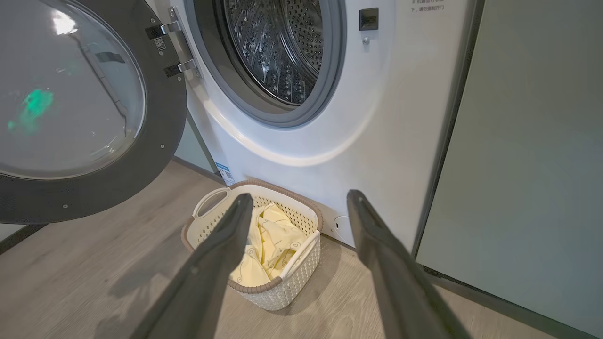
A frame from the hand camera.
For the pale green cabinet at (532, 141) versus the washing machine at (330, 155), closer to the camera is the pale green cabinet.
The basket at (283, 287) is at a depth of 39.1 centimetres.
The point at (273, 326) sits 45.5 centimetres from the camera.
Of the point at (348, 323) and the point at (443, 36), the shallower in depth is the point at (443, 36).
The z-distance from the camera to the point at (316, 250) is 46.2 centimetres.
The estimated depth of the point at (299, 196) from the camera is 53.0 centimetres.
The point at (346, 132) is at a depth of 35.9 centimetres.
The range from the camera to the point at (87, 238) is 77.2 centimetres.
